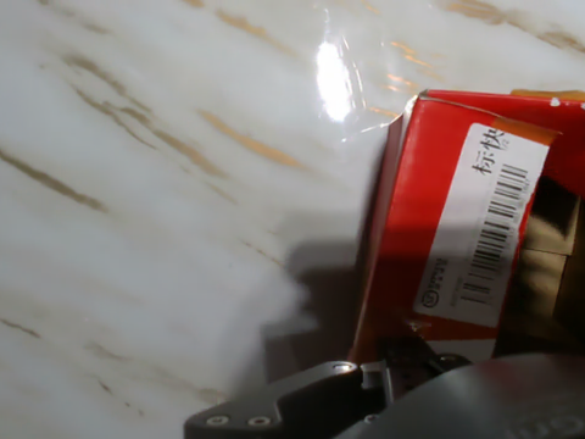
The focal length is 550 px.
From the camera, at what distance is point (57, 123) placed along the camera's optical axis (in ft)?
1.128

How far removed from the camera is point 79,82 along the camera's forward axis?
0.341 meters

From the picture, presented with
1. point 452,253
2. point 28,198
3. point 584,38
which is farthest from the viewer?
point 28,198

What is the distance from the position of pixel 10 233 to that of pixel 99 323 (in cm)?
7.9

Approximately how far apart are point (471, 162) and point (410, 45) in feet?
0.472

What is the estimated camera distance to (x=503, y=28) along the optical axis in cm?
32.3

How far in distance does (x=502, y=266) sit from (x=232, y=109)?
190 mm

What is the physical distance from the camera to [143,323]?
353mm

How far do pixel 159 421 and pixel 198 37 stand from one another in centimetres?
24.2

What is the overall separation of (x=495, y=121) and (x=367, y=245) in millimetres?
147

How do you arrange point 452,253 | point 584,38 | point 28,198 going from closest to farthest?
1. point 452,253
2. point 584,38
3. point 28,198

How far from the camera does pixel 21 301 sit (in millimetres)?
356

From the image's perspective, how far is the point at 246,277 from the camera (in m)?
0.346

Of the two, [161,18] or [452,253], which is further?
[161,18]

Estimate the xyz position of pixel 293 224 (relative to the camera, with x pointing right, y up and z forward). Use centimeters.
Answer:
(0.0, -0.3, 34.1)

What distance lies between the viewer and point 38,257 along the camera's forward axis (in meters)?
0.353

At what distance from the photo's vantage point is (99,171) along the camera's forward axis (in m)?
0.345

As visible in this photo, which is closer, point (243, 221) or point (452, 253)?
point (452, 253)

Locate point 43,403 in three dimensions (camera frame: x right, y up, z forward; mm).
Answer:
(-160, -118, 362)

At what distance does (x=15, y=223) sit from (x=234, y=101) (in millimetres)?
157

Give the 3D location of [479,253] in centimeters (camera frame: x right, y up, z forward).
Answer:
(7.4, -1.3, 21.6)

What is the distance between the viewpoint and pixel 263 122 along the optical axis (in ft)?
1.103
